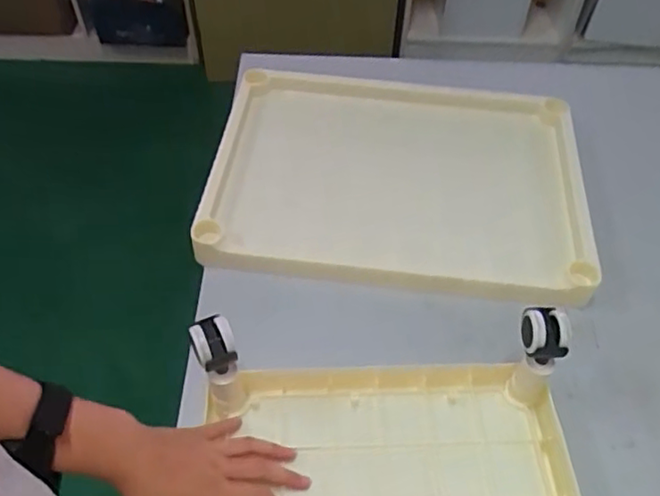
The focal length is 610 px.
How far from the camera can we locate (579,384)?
66.3 cm

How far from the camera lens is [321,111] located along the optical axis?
888 millimetres

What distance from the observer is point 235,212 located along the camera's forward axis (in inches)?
30.13

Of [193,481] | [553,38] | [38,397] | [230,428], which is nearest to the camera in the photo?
[38,397]

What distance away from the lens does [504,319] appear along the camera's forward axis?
67.6 centimetres

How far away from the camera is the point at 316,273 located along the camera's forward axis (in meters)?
0.725

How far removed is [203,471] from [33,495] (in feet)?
0.732

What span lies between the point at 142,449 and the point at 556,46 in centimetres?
221.7

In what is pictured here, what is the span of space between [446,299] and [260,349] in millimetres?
220

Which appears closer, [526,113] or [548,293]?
[548,293]

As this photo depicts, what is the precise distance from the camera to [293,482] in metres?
0.559

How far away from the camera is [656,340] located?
2.289 feet

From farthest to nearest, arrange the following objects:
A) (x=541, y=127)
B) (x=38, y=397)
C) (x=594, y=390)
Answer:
1. (x=541, y=127)
2. (x=594, y=390)
3. (x=38, y=397)

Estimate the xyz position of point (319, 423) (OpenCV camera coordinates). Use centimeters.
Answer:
(-1.0, 17.2, 59.6)

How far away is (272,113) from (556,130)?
408mm

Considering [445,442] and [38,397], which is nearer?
[38,397]

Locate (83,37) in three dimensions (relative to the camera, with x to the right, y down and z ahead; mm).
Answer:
(-1045, -890, 2575)

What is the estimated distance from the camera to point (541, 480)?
56.4 centimetres

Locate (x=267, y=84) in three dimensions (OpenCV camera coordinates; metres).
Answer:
(-0.095, -0.248, 0.920)

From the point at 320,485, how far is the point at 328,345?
0.176 meters

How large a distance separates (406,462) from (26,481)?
0.367 metres

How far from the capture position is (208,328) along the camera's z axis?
1.812 ft

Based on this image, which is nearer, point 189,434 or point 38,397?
point 38,397
